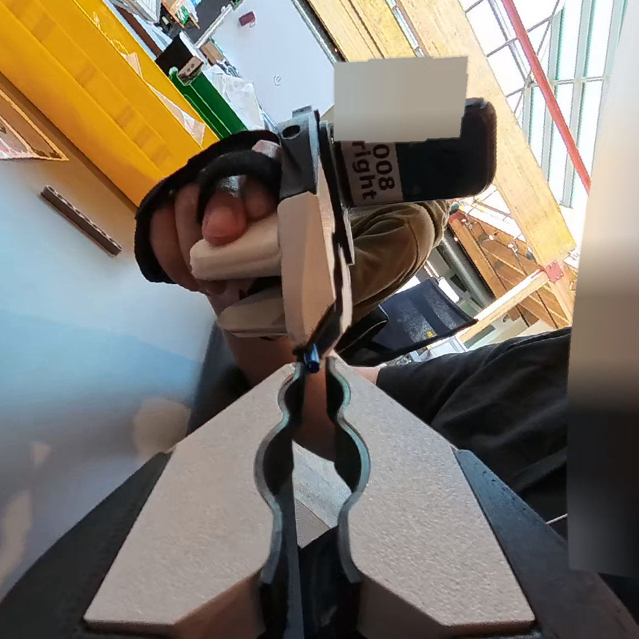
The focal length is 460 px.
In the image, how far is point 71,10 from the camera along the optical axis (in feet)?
1.624

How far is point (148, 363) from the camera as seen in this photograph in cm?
34.8

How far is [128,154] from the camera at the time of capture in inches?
21.41

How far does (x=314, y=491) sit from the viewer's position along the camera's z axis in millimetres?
455

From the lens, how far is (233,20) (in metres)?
3.625

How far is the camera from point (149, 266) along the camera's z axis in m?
0.257

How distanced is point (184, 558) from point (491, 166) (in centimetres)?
24.2

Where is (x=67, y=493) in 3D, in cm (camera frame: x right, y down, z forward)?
(-12.0, 8.5, 20.7)

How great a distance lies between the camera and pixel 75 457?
0.227m

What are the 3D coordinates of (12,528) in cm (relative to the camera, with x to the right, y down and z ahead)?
(-12.5, 8.7, 17.4)

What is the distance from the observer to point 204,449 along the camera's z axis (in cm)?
9.3

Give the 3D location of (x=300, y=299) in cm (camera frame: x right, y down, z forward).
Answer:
(-0.6, -0.4, 15.9)

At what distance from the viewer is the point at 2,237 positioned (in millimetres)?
315
